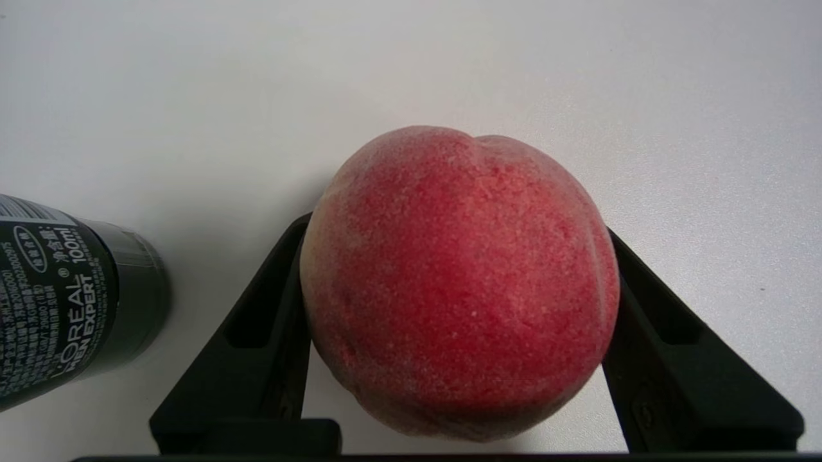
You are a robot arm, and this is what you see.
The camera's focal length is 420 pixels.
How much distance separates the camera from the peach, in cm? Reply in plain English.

The image puts the peach at a depth of 6.7 centimetres.

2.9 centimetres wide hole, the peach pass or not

No.

